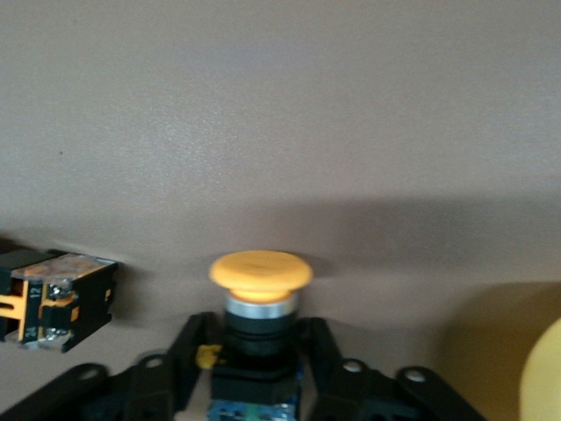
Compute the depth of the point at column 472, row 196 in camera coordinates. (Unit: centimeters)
Somewhere near 14.2 centimeters.
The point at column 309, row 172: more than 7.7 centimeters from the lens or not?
yes
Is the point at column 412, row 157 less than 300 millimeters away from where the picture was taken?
yes
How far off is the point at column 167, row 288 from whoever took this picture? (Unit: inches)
I'd estimate 6.2 inches.
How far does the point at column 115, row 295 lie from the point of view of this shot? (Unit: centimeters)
The point at column 115, row 295 sits about 15.8 centimeters away.
